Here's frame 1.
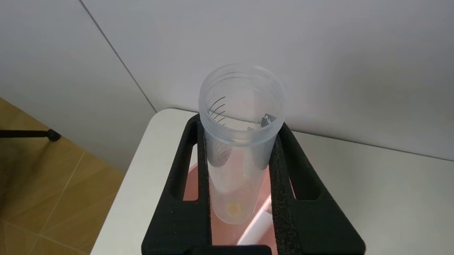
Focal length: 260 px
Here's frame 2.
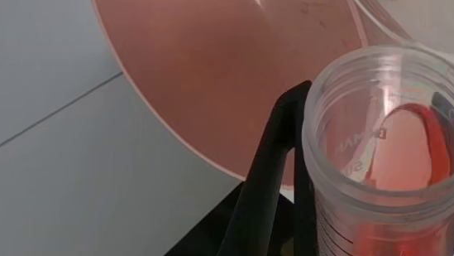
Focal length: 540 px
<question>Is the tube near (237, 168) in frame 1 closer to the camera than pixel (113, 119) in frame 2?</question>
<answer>Yes.</answer>
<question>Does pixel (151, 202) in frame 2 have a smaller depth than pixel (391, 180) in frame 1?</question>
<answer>No.</answer>
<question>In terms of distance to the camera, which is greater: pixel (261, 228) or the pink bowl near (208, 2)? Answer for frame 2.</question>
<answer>The pink bowl near (208, 2).</answer>
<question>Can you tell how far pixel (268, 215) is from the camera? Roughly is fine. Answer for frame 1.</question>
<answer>244 millimetres.</answer>
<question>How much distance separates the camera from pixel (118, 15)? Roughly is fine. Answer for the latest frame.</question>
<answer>273 millimetres.</answer>
